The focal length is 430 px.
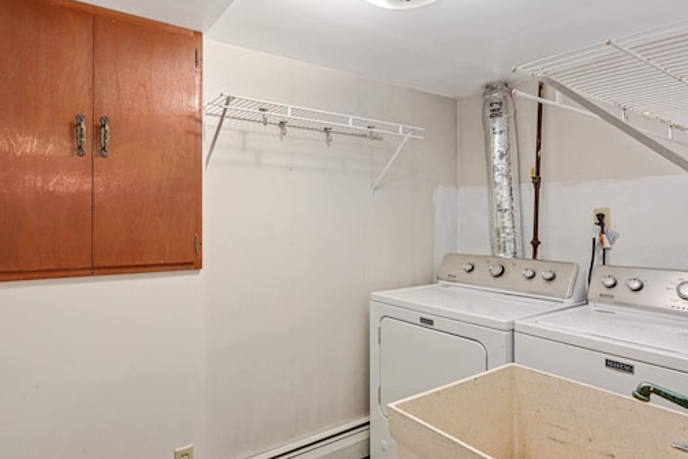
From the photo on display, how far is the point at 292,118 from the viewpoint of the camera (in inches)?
81.6

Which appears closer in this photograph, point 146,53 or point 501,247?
point 146,53

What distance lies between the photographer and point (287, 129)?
2.30 m

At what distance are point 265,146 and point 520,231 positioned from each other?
5.38 feet

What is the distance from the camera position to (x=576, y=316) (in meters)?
2.01

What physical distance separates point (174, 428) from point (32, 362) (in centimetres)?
62

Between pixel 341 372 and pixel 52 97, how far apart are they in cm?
200

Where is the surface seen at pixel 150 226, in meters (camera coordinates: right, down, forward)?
(-0.79, -0.01, 1.71)

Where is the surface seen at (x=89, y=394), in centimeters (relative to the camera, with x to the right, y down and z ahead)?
(-98, 63, 160)

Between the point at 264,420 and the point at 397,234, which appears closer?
the point at 264,420

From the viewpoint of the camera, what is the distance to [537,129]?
273 centimetres

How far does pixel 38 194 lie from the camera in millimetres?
1467

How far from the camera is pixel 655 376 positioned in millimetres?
1486

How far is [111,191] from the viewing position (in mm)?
1613

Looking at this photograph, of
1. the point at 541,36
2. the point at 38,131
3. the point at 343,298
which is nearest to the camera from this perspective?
the point at 38,131

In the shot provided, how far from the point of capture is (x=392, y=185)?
9.13 feet

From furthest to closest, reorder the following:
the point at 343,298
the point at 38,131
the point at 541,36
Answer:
the point at 343,298 → the point at 541,36 → the point at 38,131

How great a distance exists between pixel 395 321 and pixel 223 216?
3.51 feet

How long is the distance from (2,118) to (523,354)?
2154 mm

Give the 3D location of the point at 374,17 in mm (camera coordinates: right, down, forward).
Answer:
(129, -917, 1854)

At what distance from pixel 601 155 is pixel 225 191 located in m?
2.06

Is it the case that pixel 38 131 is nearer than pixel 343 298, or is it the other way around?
pixel 38 131

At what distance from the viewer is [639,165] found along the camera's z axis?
2342mm
